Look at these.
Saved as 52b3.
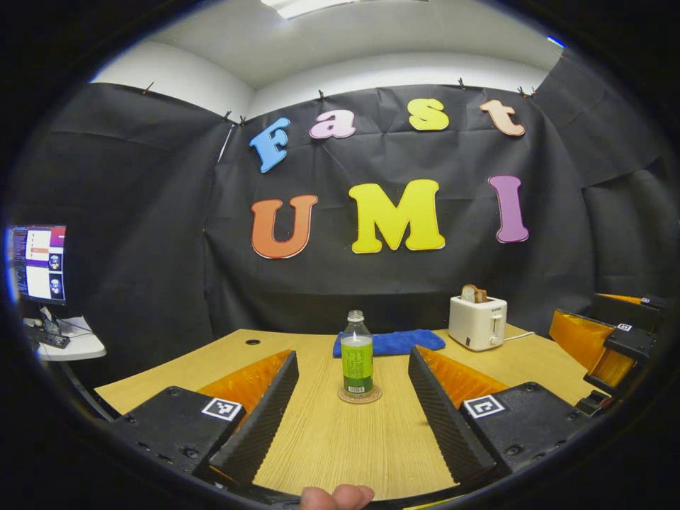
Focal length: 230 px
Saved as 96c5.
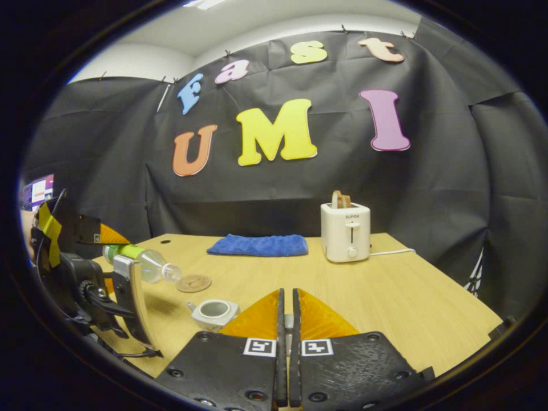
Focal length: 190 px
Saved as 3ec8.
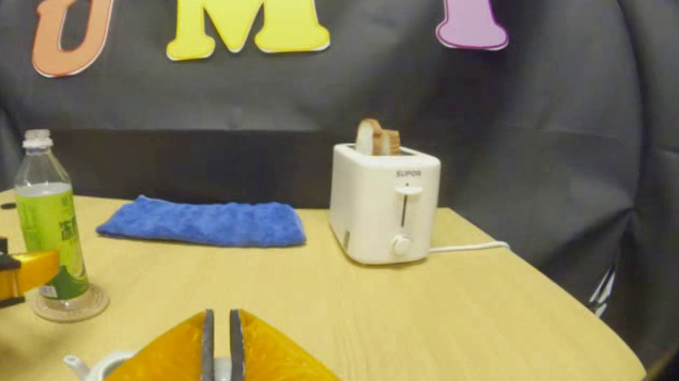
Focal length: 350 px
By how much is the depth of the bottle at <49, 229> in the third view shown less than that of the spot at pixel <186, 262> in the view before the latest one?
30.1 cm
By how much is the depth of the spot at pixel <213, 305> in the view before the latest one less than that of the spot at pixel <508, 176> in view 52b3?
44.4 cm
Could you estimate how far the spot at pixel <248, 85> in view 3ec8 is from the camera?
approximately 63.9 cm
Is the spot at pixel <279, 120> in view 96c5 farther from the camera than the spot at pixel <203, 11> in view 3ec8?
yes
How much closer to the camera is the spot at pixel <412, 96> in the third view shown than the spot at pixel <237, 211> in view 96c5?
17.9 cm
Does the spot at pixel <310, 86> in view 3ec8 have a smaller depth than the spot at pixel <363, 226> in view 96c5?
no
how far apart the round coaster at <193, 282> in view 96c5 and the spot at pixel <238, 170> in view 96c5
approximately 58.1 cm
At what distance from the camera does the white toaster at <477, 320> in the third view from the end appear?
approximately 48.9 cm
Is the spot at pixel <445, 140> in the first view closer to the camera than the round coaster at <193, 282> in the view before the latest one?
no
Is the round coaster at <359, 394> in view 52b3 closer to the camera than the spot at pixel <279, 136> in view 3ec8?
yes
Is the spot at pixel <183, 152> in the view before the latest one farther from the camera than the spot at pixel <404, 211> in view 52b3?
yes
